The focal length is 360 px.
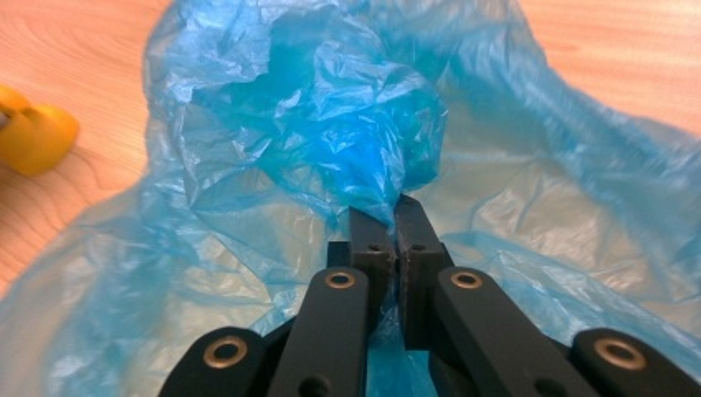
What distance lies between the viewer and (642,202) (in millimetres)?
142

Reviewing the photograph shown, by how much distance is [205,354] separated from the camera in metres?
0.057

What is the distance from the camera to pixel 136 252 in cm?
16.8

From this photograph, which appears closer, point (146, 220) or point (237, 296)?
point (237, 296)

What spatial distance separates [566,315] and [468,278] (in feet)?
0.186

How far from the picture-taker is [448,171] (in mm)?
162

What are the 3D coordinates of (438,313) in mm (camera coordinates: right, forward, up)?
(18, 72, -23)

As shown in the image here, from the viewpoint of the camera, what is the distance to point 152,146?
203 mm

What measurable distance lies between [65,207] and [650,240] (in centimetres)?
27.4

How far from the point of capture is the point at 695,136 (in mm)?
153

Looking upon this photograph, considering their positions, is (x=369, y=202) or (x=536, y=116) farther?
(x=536, y=116)

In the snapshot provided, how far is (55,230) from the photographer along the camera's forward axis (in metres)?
0.185

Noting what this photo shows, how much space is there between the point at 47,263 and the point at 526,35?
0.895ft

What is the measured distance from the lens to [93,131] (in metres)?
0.221

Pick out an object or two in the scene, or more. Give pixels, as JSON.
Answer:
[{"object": "blue plastic bag", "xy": [331, 123]}]

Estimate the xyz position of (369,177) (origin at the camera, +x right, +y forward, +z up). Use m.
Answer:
(0.006, 0.104, 0.006)

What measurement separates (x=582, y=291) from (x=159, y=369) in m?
0.149

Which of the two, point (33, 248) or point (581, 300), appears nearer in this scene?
point (581, 300)
